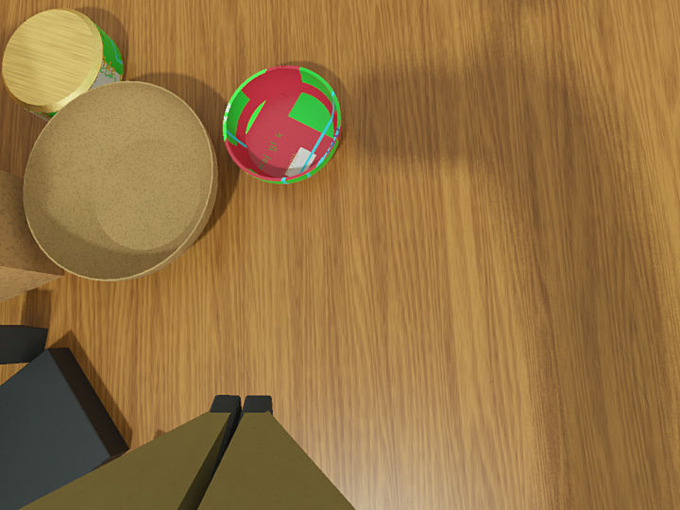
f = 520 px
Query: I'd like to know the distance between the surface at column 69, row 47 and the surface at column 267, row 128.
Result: 16.1 cm.
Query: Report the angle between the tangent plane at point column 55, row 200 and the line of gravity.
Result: 34°.
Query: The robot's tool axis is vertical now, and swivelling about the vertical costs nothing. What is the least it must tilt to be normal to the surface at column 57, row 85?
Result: 0°.
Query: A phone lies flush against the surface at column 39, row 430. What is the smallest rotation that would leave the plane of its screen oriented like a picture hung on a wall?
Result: 90°.
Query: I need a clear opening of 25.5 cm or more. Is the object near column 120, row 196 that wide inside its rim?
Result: No.
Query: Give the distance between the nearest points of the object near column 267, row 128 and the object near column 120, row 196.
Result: 0.9 cm.
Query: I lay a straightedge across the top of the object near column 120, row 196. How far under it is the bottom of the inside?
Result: 4.1 cm.
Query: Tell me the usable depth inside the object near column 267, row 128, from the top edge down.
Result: 2.2 cm.
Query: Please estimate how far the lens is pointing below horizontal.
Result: 77°.
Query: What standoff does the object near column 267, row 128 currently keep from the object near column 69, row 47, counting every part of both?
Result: 10.5 cm.
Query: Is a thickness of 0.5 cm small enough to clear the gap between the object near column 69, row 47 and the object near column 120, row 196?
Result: Yes.
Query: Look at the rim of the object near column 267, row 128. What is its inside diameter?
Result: 8.0 cm.
